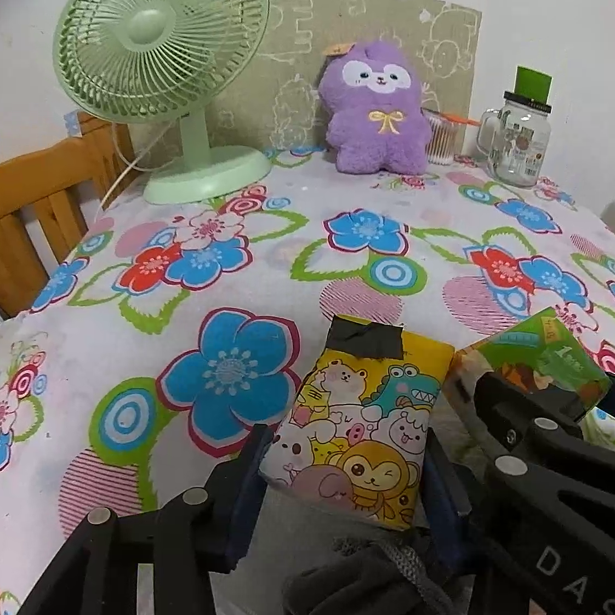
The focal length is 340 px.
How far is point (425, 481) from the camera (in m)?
0.093
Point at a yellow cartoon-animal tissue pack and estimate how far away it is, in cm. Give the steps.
Pixel: (364, 429)
Edges: (297, 393), (425, 438)
Apparent span = sqrt((425 - 297)**2 + (438 - 393)**2) = 136 px
Physical span ~ 4.5 cm
Depth = focal length * physical span / apparent span = 340 * 4.5 / 136 = 11.2 cm
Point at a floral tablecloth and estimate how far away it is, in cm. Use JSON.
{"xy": [281, 269], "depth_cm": 24.3}
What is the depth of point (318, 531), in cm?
12.7
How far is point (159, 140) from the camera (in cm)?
41.1
